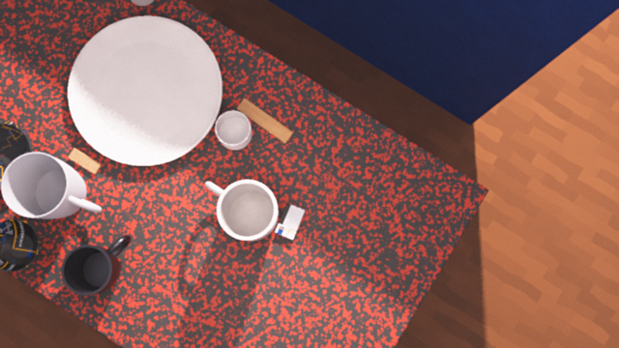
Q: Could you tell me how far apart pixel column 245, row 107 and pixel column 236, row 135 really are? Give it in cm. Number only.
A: 5.0
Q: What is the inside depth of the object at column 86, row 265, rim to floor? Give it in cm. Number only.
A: 7.6
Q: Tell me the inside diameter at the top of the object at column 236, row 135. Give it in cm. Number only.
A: 5.4
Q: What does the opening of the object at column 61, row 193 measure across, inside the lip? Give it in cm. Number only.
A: 9.4
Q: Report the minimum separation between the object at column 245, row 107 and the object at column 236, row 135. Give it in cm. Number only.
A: 0.7
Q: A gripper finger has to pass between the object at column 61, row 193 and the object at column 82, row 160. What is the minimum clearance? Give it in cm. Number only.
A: 1.3
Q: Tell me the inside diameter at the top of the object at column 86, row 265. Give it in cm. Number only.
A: 6.9
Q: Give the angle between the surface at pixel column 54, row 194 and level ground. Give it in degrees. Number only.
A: 0
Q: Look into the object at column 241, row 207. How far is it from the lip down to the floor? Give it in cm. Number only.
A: 11.5
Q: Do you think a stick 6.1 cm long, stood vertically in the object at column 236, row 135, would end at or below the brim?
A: no
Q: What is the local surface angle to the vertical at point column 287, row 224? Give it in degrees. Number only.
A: 90
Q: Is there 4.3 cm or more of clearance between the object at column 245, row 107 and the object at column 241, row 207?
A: yes
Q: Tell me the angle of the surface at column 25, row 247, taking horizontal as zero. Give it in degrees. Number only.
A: 1
